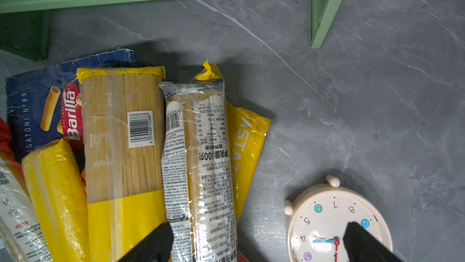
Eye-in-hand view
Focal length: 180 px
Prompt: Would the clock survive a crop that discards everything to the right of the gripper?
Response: no

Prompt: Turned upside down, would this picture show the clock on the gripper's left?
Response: yes

